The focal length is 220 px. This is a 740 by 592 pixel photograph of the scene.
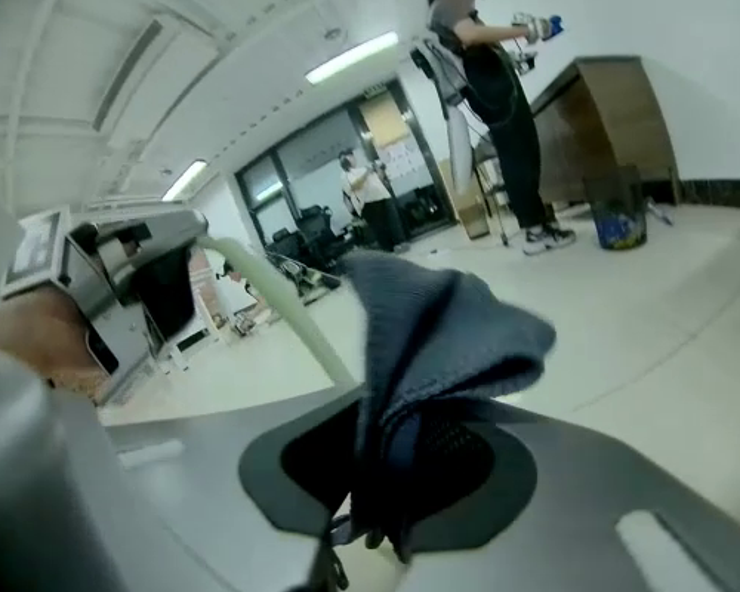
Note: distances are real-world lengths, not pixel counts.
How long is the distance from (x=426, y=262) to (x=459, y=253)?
25.5cm

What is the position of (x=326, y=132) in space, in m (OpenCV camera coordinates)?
(-0.793, -2.702, 3.197)

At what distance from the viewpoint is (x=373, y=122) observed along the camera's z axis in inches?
115.64

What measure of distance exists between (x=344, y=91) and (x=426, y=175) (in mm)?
1923

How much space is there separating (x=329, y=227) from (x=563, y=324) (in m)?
3.197

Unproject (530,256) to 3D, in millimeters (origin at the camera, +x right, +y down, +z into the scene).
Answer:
(707, -166, 832)

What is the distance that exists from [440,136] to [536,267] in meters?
2.832

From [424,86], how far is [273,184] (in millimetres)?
3022

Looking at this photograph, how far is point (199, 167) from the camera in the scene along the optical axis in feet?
8.993

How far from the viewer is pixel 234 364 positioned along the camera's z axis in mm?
1282

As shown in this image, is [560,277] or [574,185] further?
[574,185]

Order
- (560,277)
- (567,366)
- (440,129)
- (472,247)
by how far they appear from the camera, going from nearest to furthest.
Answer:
(567,366), (560,277), (472,247), (440,129)

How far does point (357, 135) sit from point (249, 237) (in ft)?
8.436

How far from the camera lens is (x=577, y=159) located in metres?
0.690

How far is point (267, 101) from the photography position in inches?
101.45

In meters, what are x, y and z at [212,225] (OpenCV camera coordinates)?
(-3.173, -1.334, 3.934)

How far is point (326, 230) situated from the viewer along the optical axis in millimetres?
3076

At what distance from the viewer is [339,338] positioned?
3.146ft

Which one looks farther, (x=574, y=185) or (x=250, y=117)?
(x=250, y=117)

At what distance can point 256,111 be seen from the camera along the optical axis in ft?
8.862

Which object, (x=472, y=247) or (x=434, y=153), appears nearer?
(x=472, y=247)

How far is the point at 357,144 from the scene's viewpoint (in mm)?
3138

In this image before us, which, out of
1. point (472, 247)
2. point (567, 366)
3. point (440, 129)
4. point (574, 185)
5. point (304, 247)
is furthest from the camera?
point (304, 247)
